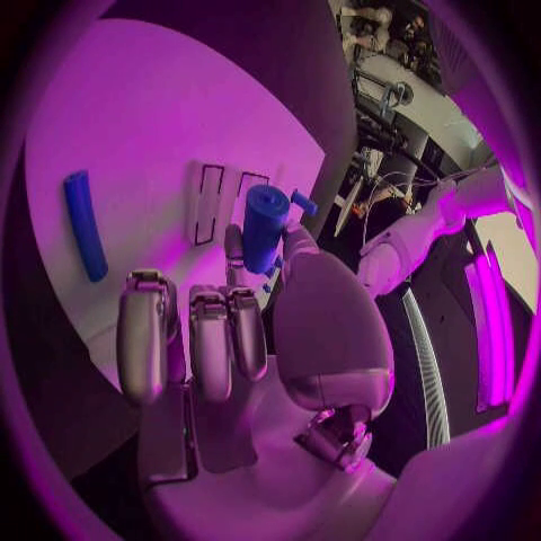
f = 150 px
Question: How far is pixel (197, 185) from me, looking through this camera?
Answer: approximately 101mm

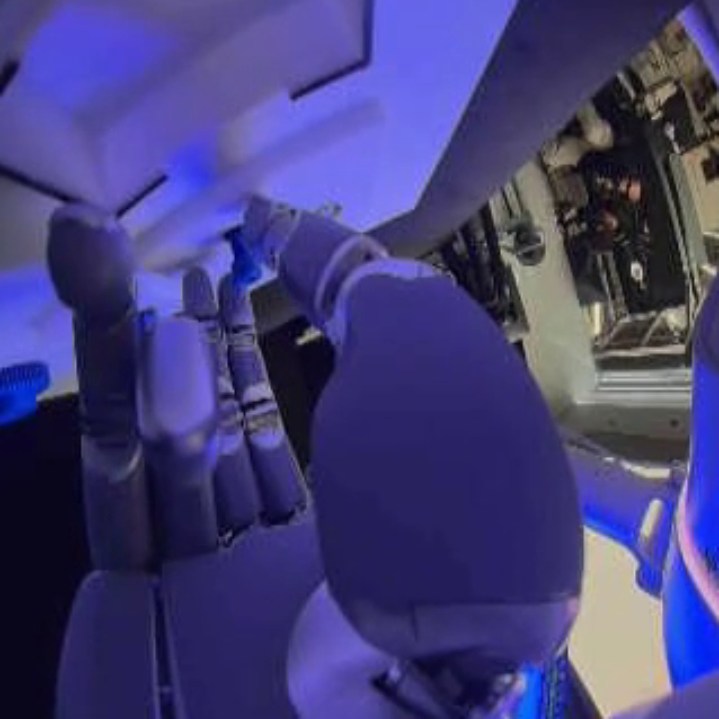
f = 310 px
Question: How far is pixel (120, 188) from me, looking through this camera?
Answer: approximately 48mm

